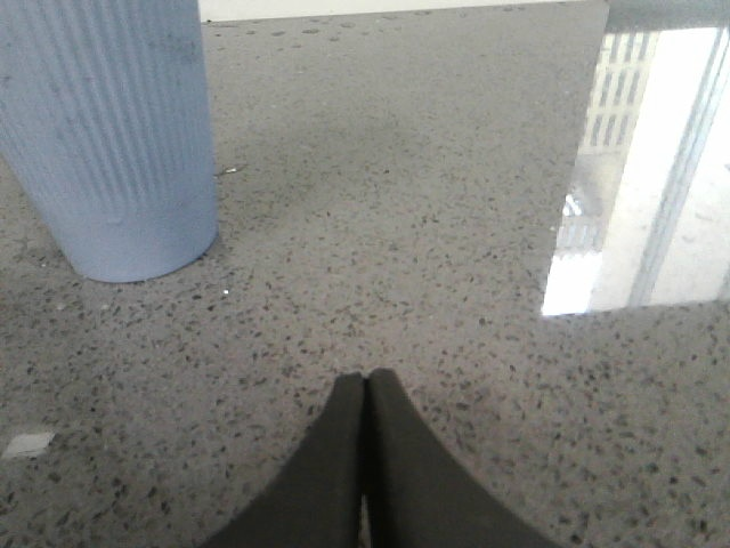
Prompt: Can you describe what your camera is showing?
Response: A ribbed, light blue container stands at the upper left on a shiny speckled surface, with a bright reflection at the right and a dark shape at the bottom centre that may be part of my gripper.

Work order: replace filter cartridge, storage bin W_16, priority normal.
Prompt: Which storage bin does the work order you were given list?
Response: The work order lists storage bin W_16.

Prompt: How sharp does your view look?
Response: Somewhat soft and grainy

Prompt: How much more distant than the surface at (x=428, y=506) is the surface at (x=251, y=341)? No need to be exact.
Response: about 109 millimeters

Prompt: Please report the distance between the lens and the point near (x=434, y=228). No need to be exact.
Response: about 228 millimeters

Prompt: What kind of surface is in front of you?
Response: A glossy, speckled grey stone-like surface

Prompt: What distance separates the surface at (x=251, y=341) from the point near (x=434, y=228)? No need to be exact.
Response: about 90 millimeters

